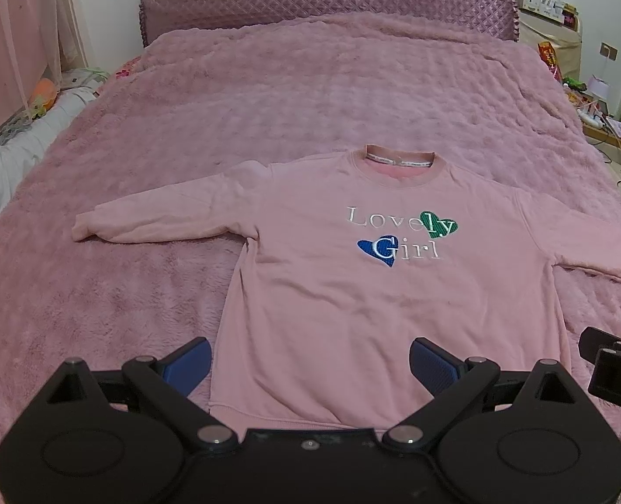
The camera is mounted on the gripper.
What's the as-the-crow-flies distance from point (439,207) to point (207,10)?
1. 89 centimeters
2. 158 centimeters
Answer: 2
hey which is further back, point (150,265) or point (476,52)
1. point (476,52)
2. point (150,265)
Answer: 1
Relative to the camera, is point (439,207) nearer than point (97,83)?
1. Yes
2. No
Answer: 1
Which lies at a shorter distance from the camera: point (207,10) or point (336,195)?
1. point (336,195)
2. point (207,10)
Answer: 1
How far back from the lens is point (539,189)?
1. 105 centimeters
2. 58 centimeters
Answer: 2
